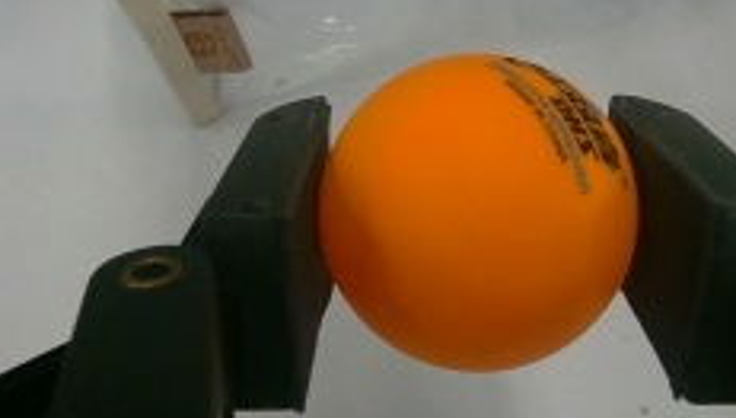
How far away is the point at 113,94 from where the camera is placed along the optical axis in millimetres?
269

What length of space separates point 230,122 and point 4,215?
0.090 m

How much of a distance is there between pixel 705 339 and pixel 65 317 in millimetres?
223

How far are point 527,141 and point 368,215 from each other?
22mm

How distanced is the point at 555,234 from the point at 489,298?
0.011 metres

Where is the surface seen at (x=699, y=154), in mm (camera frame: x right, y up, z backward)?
(41, 7, -83)

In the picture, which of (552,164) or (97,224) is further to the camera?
(97,224)

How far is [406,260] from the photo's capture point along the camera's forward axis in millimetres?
85

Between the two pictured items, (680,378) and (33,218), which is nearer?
(680,378)

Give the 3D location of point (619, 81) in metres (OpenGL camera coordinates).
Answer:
(0.087, 0.044, -0.231)

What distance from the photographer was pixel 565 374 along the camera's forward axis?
21.1cm

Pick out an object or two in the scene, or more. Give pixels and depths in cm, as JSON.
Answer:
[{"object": "orange ball", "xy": [479, 209], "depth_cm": 8.2}]

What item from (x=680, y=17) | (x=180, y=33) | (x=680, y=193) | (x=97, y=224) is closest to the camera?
(x=680, y=193)

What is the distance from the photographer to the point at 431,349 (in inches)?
3.53

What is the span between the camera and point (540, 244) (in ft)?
0.266

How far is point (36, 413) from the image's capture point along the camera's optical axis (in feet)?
0.242

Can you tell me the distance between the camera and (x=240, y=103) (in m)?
0.257

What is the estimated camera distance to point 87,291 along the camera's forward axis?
0.238ft
